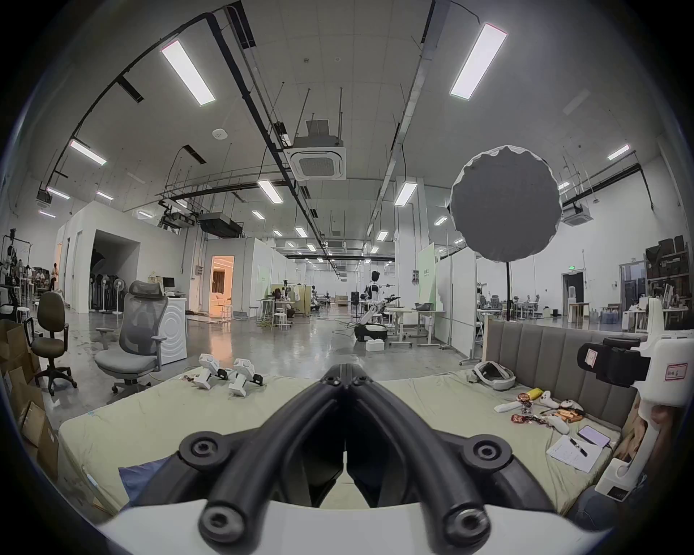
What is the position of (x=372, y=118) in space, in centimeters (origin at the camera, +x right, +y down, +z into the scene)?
(62.7, -389.8, 398.5)

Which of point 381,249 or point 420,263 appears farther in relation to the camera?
point 381,249

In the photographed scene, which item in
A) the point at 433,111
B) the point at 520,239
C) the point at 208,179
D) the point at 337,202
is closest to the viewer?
the point at 520,239

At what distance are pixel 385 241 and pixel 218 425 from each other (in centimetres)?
775.9

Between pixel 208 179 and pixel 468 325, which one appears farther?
pixel 208 179

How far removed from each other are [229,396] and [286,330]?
4.677 metres

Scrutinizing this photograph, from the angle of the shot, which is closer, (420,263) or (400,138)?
(400,138)

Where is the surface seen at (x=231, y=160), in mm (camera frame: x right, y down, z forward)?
(-3625, -3693, 5079)

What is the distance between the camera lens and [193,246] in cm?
600.6

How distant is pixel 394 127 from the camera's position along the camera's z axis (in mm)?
4193

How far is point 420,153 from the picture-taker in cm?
494.9

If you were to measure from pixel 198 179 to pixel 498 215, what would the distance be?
848.4cm

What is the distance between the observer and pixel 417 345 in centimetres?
391.1

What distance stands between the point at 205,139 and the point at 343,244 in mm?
6241

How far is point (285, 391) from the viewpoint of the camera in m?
0.945

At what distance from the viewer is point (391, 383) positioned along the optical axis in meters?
1.092

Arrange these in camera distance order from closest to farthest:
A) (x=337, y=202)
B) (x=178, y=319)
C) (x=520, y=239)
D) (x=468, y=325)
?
(x=520, y=239) < (x=178, y=319) < (x=468, y=325) < (x=337, y=202)

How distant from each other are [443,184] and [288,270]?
6421mm

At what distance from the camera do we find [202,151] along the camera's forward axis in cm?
445.6

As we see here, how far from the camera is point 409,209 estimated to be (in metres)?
6.645

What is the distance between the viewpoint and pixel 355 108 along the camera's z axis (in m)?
3.707

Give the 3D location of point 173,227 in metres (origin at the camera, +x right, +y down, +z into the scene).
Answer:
(-6.224, -1.822, 5.509)

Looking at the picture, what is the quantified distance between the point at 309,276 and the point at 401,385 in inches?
264.80
